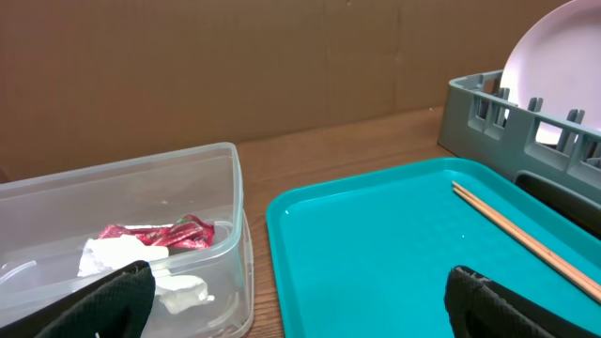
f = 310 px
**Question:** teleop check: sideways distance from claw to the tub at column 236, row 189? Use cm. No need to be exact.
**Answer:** left by 6 centimetres

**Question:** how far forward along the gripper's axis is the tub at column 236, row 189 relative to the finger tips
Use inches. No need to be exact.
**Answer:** 6 inches

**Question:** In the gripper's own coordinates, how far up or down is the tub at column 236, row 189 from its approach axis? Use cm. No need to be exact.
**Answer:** down by 6 centimetres

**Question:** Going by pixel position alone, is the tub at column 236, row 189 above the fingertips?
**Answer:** yes

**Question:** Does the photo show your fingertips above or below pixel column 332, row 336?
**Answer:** above

